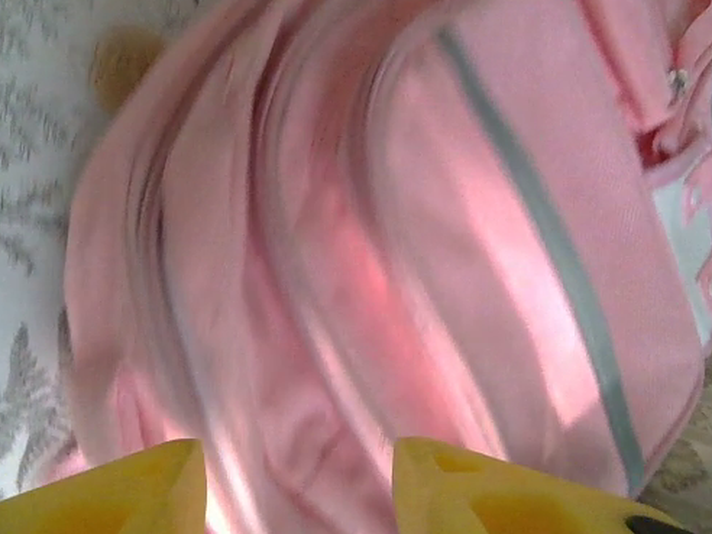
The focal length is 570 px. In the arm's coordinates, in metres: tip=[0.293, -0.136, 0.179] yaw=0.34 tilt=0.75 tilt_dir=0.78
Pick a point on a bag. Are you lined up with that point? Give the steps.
Bag: pixel (418, 194)
Spot straight below the gripper: (22, 296)
Offset right in the picture ≈ 0.096 m
Offset up in the picture ≈ 0.039 m
Picture right, in the arm's axes = (cos(yaw), sin(yaw)) = (cos(0.34), sin(0.34)) = (0.943, 0.333)
Picture up, in the arm's axes = (-sin(yaw), cos(yaw)) = (-0.333, 0.943)
Move = offset right * picture right + offset up * picture up = 0.096 * (0.943, 0.333) + 0.039 * (-0.333, 0.943) = (0.078, 0.069) m
New position = tip + move = (0.293, -0.136) + (0.078, 0.069) = (0.371, -0.067) m
Distance to move = sqrt(0.078^2 + 0.069^2) = 0.104 m
Lined up (within 0.02 m)? 0.104 >= 0.02, so no
